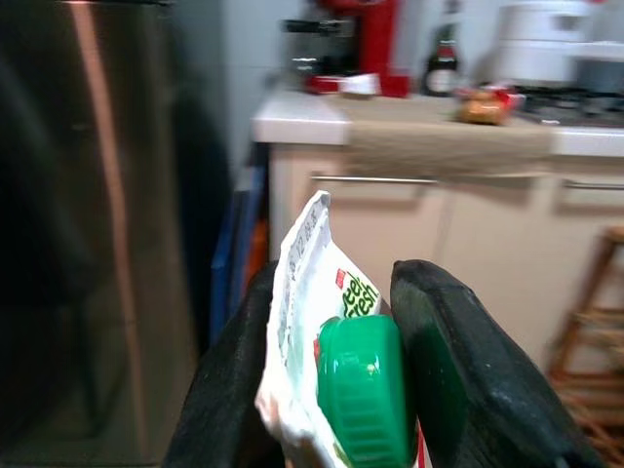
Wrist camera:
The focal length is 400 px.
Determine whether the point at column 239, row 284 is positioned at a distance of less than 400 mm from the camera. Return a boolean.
False
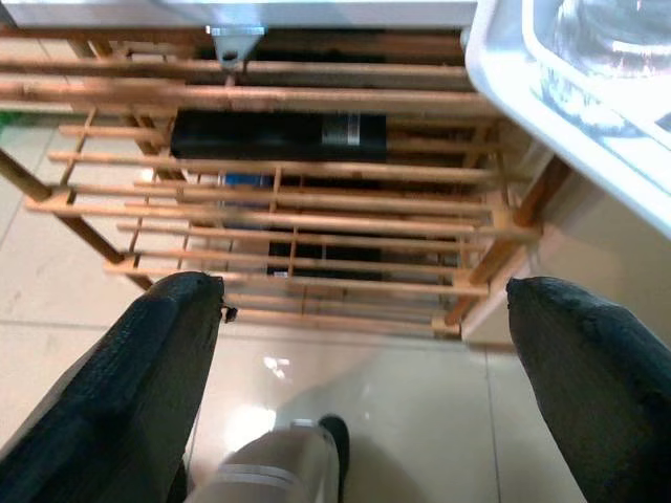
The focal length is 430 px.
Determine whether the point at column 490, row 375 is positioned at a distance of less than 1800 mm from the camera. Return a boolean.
True
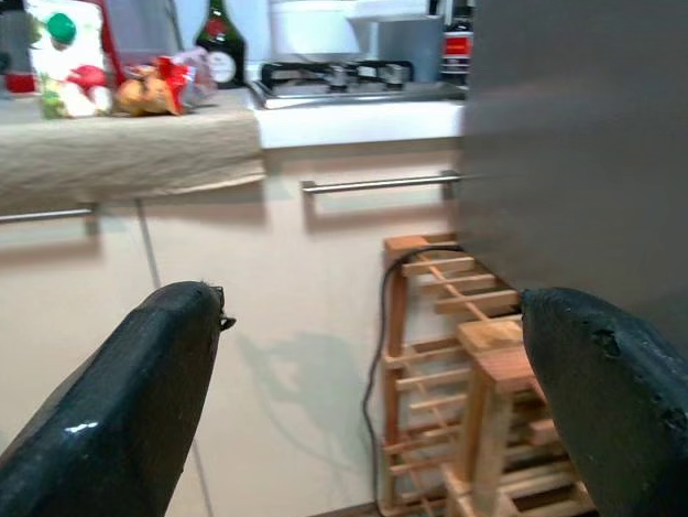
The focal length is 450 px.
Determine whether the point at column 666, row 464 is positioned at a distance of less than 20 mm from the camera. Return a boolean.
False
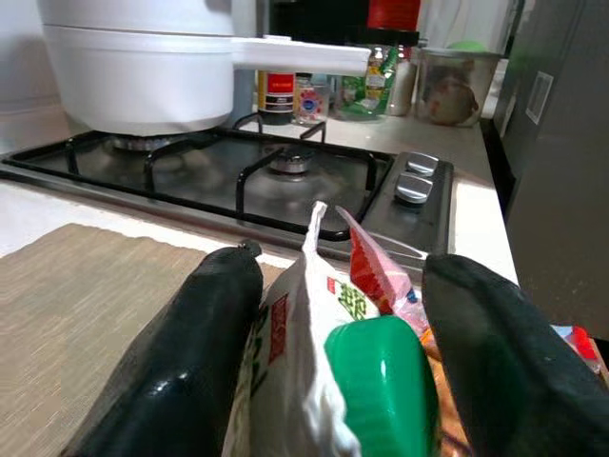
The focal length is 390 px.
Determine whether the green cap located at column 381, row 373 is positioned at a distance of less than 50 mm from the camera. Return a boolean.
False
